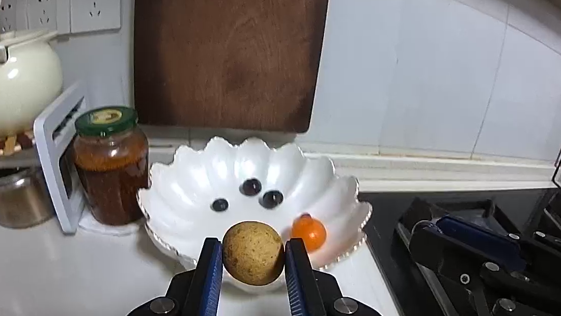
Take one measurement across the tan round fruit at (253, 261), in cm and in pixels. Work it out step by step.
True span ≈ 2.5 cm
Edge pixels: (253, 221), (253, 285)
Span in pixels = 285 - 221 = 64 px
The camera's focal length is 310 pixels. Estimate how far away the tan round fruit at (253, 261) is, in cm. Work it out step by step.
Distance from the camera = focal length * true span / span in pixels = 310 * 2.5 / 64 = 12.1 cm
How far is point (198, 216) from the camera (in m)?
0.420
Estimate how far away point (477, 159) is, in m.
0.574
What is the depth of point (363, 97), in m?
0.492
